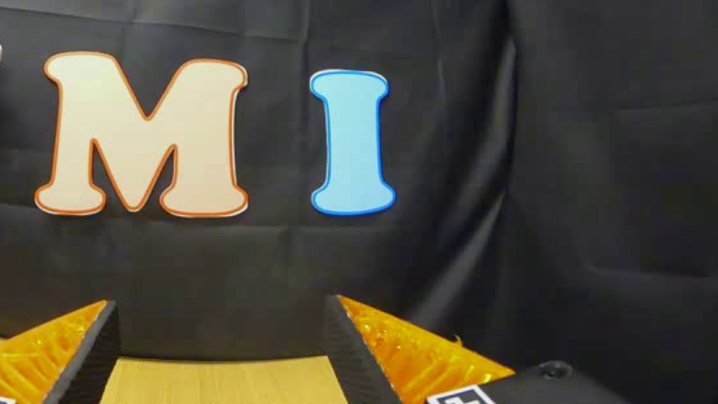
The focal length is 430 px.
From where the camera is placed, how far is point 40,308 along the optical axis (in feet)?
1.81

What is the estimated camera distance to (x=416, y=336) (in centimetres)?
14.0

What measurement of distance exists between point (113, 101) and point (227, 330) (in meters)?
0.51

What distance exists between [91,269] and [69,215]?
0.12m

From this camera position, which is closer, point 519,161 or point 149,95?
point 149,95

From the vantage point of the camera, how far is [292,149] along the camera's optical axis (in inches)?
29.09

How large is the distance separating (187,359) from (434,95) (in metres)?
0.79

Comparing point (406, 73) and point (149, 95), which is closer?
point (149, 95)

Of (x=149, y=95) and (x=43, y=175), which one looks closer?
(x=43, y=175)

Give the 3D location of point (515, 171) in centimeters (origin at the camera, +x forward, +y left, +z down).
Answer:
(103.8, -41.5, -6.8)

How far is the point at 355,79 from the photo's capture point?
0.79 metres

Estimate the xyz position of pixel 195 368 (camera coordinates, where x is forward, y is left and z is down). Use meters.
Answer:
(0.682, 0.270, 0.368)

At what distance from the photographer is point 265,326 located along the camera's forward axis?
75.1 cm

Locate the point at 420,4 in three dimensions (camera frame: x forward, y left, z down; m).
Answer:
(0.863, -0.173, -0.498)

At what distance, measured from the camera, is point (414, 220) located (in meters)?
0.88

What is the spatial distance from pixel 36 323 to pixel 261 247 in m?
0.45

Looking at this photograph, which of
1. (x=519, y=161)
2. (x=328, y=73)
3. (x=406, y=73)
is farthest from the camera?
(x=519, y=161)

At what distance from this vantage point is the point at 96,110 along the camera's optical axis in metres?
0.55

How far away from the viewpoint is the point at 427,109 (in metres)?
0.87

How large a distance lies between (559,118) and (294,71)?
66.5 cm

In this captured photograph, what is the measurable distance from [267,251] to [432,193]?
0.38 metres

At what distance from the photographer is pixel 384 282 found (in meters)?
0.87

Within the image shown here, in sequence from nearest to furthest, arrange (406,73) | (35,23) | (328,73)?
(35,23)
(328,73)
(406,73)
